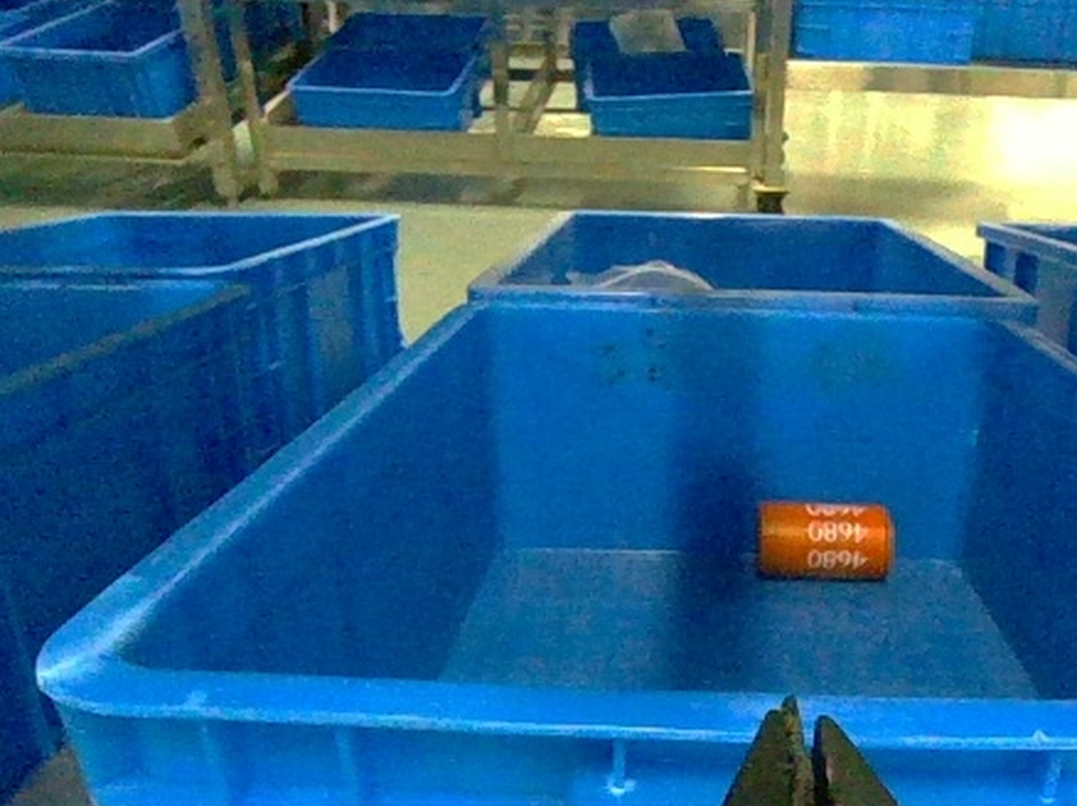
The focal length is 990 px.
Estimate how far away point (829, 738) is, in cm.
9.5
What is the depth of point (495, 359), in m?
0.585
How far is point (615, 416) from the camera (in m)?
0.595
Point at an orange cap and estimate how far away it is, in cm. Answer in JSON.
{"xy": [827, 541], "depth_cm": 58.1}
